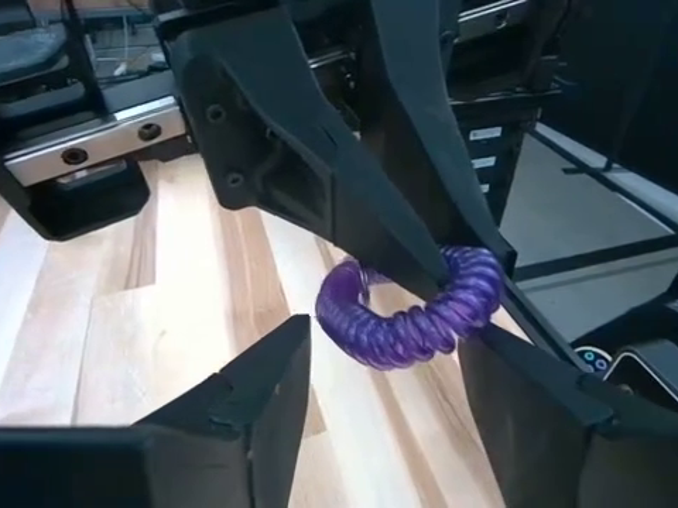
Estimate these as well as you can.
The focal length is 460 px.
Work out how far pixel (182, 41) is from the camera's viewpoint. In mm, please. No need to be exact.
=> 101 mm
At what distance from the camera does pixel (225, 174) appear (mm)? No need to be exact.
=> 130 mm
How far away from the viewer does pixel (274, 284) sit (mm)? No need to be exact.
=> 337 mm
How far would I have to move to get from pixel (503, 40) to pixel (274, 284) in a straight line (mm)? No need to be exact.
=> 223 mm
Which is more close to camera, pixel (588, 148) or pixel (180, 346)?
=> pixel (180, 346)
How far is pixel (226, 253) from where the picture was taken (mm)? No need to be exact.
=> 368 mm
